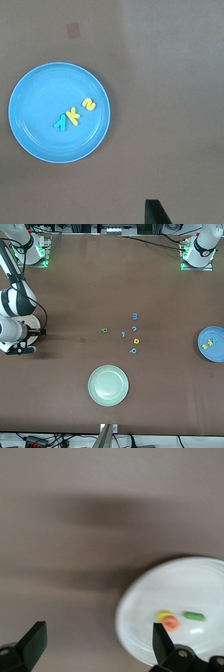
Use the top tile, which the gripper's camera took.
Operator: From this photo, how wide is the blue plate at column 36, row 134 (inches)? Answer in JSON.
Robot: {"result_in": 7.8}
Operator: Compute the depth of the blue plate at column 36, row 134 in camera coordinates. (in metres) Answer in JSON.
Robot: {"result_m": 0.558}
